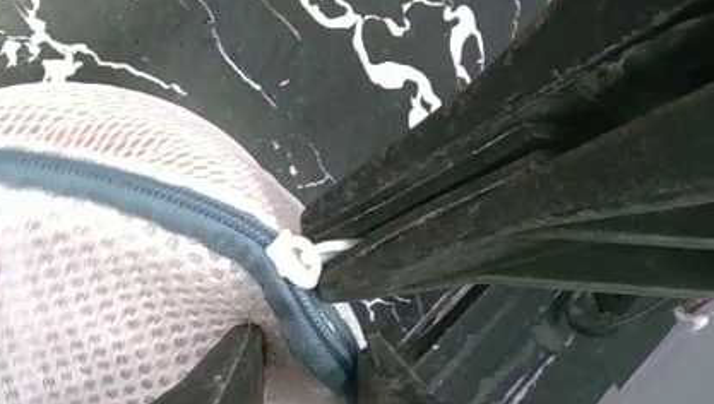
Which one is more in the foreground, the spot at pixel (228, 35) or the spot at pixel (122, 151)?
=> The spot at pixel (122, 151).
Which one is more in the foreground, the spot at pixel (672, 392) or the zip at pixel (119, 184)?
=> The zip at pixel (119, 184).
Which one is more in the foreground, the spot at pixel (571, 67) or the spot at pixel (298, 64)?
=> The spot at pixel (571, 67).
Which one is more in the foreground, the spot at pixel (11, 72) or the spot at pixel (192, 298)?
=> The spot at pixel (192, 298).
Based on this photo, what's the distance between the zip at pixel (119, 184) and the spot at pixel (298, 64)? Say it as you would aloud.
=> Eight inches.
What's the spatial distance between the spot at pixel (228, 35) and the spot at pixel (571, 67)? Say it as you would aloud.
=> Eight inches.
